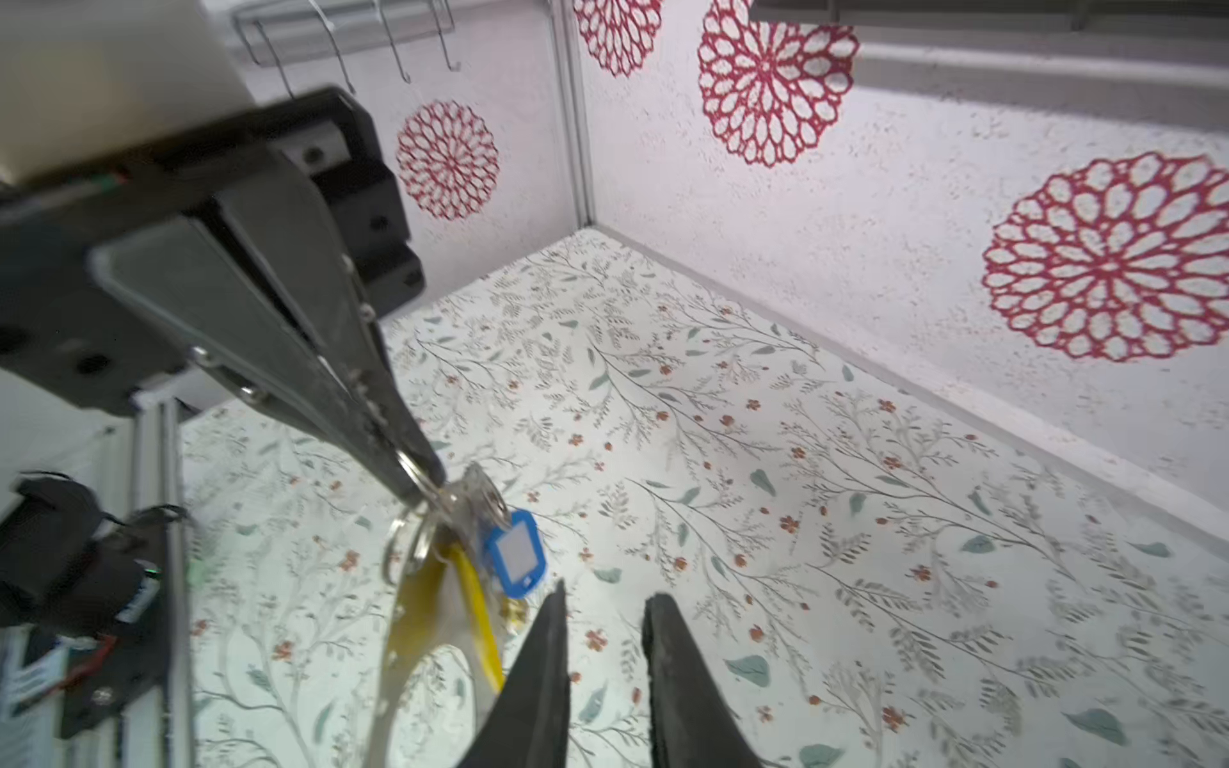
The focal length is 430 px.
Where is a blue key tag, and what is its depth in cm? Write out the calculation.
Position in the image: (514, 548)
Opposite edges: (492, 565), (541, 544)
Apparent size = sqrt((541 - 492)^2 + (565 - 544)^2) = 53 px
True size ≈ 1.5 cm
Distance from the camera = focal length * true size / apparent size = 430 * 1.5 / 53 = 12.2 cm
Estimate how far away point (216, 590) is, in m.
0.414
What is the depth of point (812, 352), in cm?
55.9
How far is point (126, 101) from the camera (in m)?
0.097
